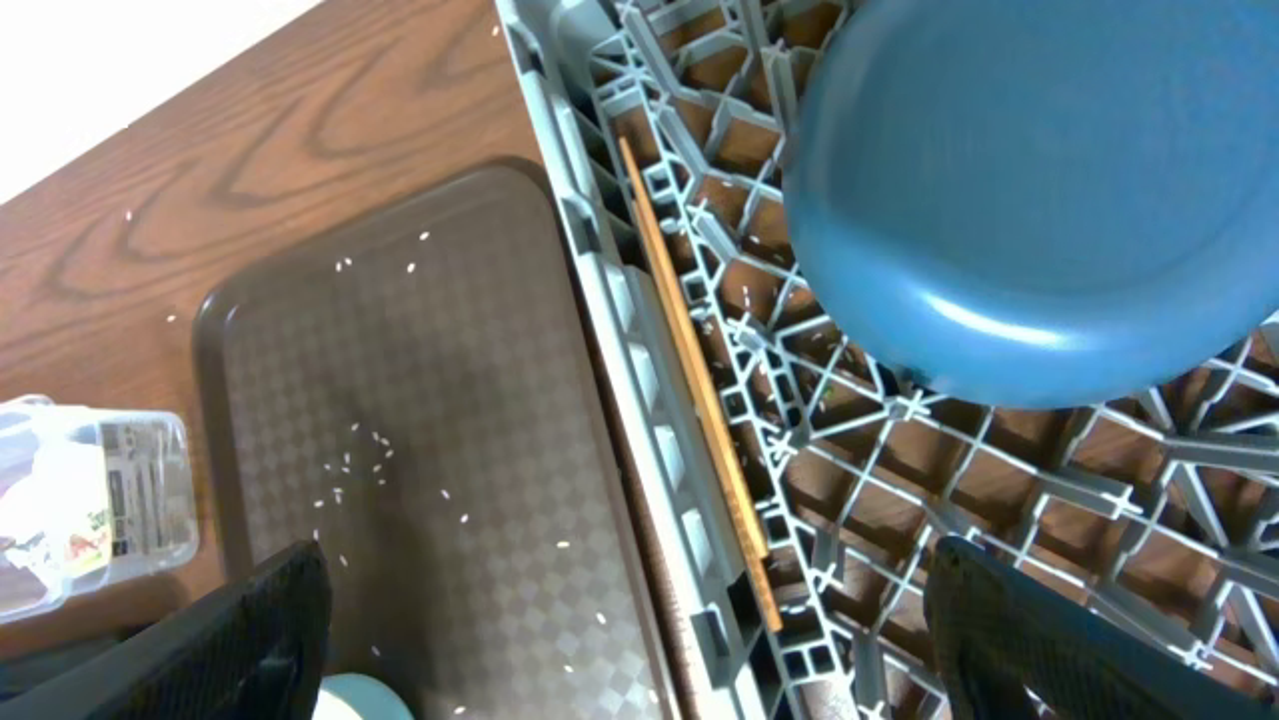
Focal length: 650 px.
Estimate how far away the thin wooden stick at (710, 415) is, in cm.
34.8
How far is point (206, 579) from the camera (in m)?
0.468
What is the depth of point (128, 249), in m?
0.524
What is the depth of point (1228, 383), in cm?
27.5
